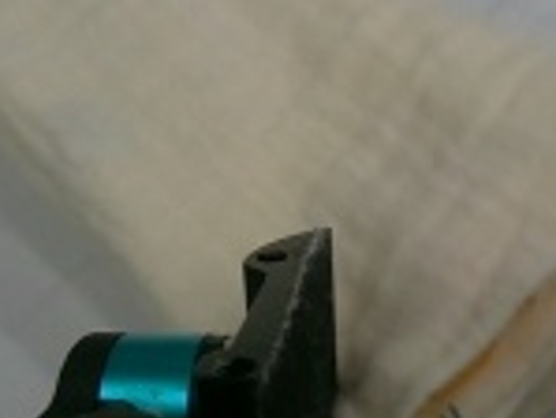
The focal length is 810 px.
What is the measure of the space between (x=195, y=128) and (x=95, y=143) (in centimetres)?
1.6

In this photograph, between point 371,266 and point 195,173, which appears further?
point 195,173

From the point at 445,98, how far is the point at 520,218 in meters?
0.021

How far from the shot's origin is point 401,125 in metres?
0.104

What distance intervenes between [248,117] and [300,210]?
2.1 cm

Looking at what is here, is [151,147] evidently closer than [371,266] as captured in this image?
No

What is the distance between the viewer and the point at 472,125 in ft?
0.322

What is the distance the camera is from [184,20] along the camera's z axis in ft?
0.464

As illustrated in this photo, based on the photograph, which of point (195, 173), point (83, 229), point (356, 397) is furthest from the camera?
point (83, 229)

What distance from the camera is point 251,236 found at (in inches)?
4.16

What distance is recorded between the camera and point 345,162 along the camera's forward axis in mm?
106

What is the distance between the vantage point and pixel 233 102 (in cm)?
12.3

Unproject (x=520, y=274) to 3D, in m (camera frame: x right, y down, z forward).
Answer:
(0.026, 0.007, 0.084)

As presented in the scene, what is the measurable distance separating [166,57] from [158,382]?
72 millimetres

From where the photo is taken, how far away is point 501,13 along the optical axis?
0.157m

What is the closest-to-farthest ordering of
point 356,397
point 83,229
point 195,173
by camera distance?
point 356,397 < point 195,173 < point 83,229

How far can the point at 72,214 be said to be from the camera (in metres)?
0.149

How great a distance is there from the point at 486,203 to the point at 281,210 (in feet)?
0.090

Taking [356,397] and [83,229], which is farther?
[83,229]

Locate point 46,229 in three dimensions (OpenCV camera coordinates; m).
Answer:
(-0.040, 0.004, 0.151)

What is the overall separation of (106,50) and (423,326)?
7.9cm

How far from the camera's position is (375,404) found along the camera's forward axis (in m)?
0.087

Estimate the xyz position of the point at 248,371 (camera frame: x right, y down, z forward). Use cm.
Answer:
(-0.2, 1.4, 6.9)
